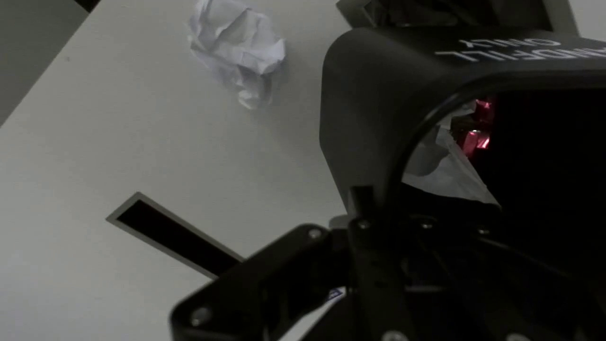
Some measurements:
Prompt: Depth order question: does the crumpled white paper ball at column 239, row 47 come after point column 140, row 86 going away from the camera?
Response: No.

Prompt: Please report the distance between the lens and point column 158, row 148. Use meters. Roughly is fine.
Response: Approx. 0.38 m.

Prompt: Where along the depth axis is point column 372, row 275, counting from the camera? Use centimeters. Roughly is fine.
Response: Approx. 9 cm.

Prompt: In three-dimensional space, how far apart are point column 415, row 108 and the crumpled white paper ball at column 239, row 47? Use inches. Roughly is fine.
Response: Approx. 8 in.

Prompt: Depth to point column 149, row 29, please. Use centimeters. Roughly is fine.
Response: Approx. 31 cm.

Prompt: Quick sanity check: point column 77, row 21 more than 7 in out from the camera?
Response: Yes.

